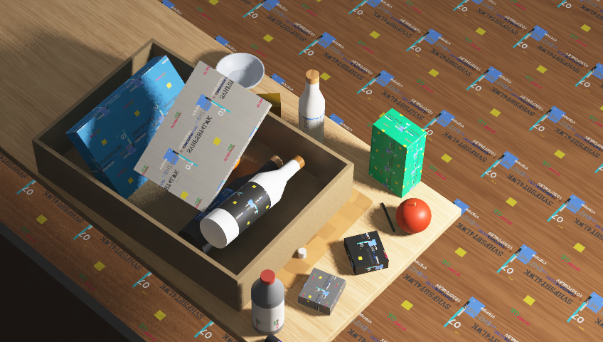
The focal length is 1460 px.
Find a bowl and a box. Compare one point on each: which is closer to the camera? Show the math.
Bowl: at (242, 69), depth ≈ 354.8 cm
Box: at (321, 291), depth ≈ 312.6 cm
Comparison: 312.6 < 354.8
Closer: box
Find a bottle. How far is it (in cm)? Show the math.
Location: (247, 204)
Edges: (243, 186), (265, 211)
Span in the image = √((265 - 243)² + (211 - 186)²) = 33 px
Physical span ≈ 7.2 cm
Depth = focal length · physical span / span in the image = 1460 · 7.2 / 33 = 318.5 cm
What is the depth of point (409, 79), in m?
4.796
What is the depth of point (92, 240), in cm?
438.1
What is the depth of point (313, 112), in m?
3.294
